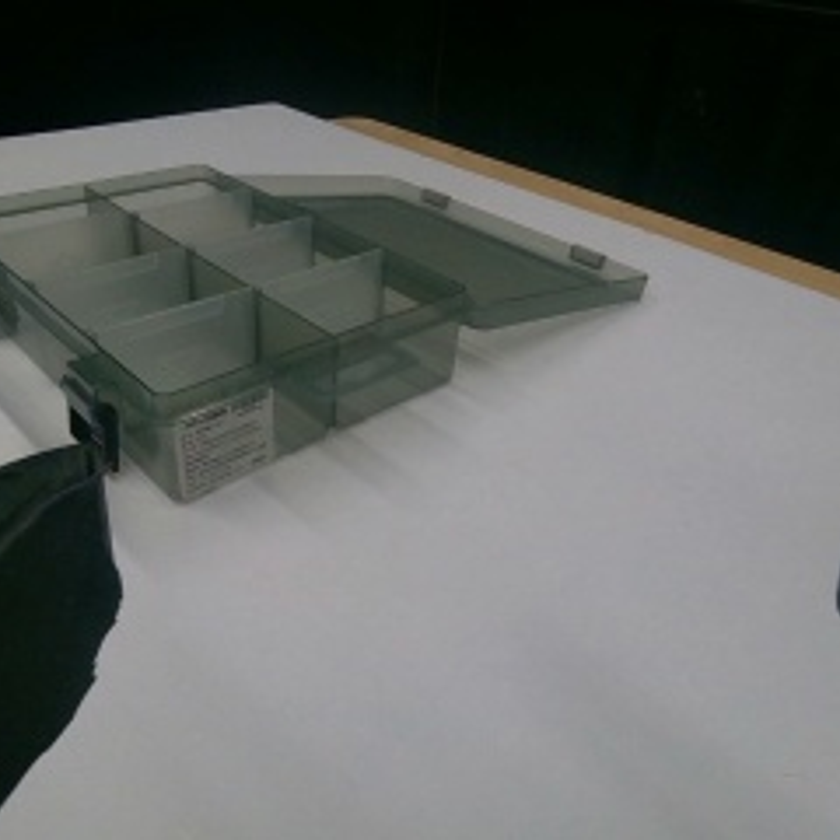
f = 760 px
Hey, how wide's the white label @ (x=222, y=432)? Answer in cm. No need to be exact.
3 cm
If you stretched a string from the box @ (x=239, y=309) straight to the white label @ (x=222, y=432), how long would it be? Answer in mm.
It's about 62 mm.
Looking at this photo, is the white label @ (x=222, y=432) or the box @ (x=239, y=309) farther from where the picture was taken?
The box is the more distant one.
